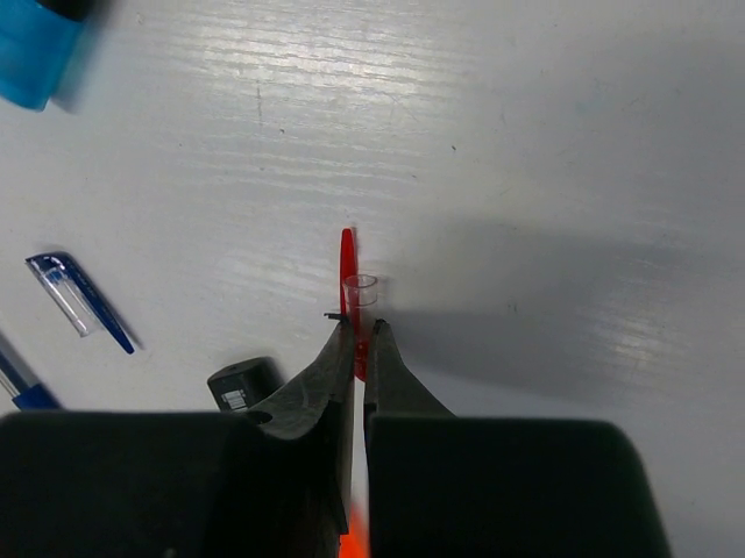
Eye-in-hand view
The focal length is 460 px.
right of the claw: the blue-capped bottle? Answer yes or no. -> no
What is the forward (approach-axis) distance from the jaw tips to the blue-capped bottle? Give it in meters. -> about 0.053 meters
